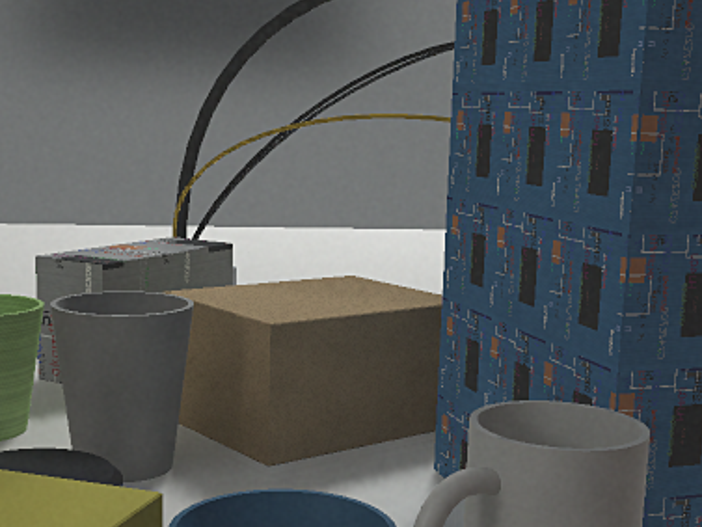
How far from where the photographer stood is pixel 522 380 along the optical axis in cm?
52.2

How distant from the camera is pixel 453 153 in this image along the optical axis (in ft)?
1.959

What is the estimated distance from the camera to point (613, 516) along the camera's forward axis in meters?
0.387

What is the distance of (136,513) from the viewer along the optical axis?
39.3cm

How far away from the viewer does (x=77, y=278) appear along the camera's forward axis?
777 mm

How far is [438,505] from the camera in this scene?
37.7 cm

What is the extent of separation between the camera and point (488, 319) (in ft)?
1.826

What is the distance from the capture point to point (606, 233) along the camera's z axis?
0.451 m
